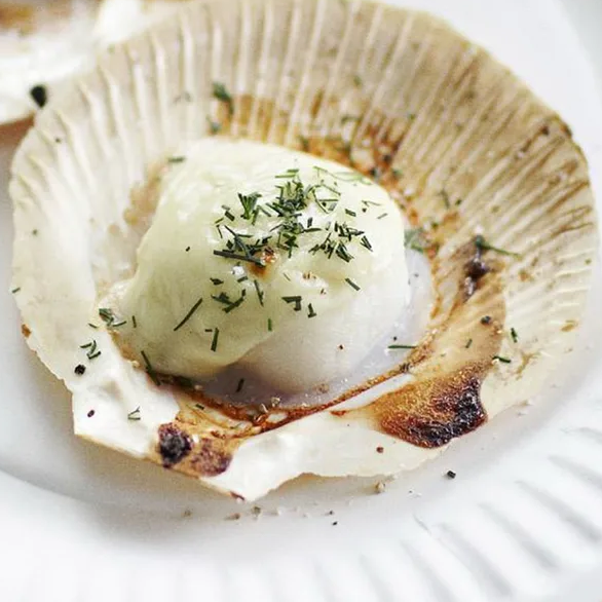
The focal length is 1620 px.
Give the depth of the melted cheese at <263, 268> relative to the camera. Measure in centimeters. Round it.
23 cm
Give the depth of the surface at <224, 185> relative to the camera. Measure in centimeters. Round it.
24 cm
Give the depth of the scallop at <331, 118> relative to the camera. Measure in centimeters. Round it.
26 cm
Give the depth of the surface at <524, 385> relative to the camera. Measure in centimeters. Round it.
23 cm
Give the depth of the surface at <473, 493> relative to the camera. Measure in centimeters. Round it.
23 cm
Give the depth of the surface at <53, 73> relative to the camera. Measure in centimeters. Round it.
26 cm
